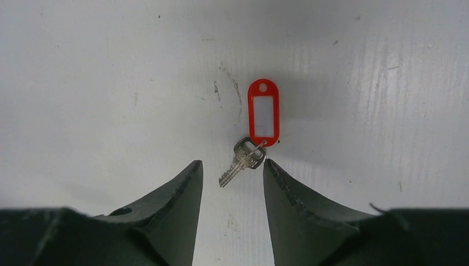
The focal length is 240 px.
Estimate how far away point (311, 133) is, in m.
0.164
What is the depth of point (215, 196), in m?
0.210
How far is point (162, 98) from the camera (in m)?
0.199
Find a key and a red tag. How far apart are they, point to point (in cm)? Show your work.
Key: at (249, 157), depth ≈ 18.4 cm
Red tag: at (262, 92), depth ≈ 16.7 cm
Difference across the image ≈ 4.7 cm
Depth difference = 18.4 - 16.7 = 1.7 cm
Straight-line distance = sqrt(difference across the image^2 + depth difference^2) = sqrt(4.7^2 + 1.7^2) = 5.0 cm
